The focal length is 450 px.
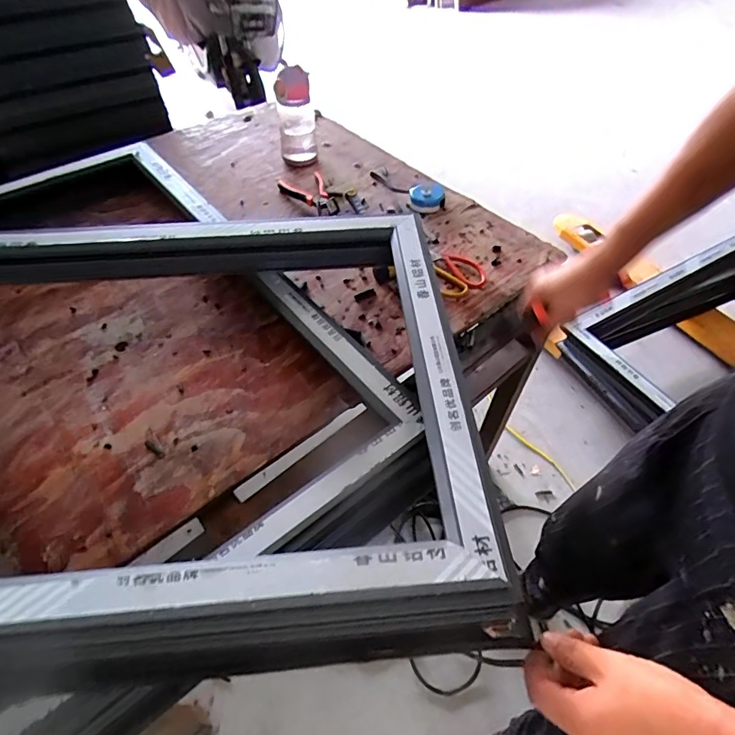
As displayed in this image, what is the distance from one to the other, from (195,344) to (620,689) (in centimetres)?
62.4

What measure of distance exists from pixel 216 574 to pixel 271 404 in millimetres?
296

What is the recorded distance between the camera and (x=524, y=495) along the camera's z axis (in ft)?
4.386

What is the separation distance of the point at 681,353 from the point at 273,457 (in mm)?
1612

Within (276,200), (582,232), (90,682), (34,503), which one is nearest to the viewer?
(90,682)

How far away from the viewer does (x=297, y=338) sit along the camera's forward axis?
0.697 m

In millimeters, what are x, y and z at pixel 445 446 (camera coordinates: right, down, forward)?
(71, 71, 409)

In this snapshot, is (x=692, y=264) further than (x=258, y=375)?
Yes

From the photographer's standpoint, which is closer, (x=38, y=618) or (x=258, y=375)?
(x=38, y=618)

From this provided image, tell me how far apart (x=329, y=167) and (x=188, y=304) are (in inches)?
19.60

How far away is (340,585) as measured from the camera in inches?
13.22

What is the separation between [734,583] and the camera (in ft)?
1.138

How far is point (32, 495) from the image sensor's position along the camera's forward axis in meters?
0.539

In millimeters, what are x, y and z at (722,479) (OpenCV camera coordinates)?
(280, 88, 357)

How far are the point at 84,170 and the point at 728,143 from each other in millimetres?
980

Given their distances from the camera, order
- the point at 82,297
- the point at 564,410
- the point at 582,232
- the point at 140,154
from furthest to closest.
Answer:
1. the point at 582,232
2. the point at 564,410
3. the point at 140,154
4. the point at 82,297

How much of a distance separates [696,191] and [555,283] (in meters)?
0.154

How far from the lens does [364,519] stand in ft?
1.637

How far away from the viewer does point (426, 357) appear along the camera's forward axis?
47.2cm

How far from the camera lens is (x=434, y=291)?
53.7cm

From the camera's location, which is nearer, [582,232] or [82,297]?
[82,297]

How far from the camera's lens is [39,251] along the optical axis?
0.584m

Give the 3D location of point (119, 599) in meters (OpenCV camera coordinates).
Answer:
(-0.180, 0.168, 0.329)
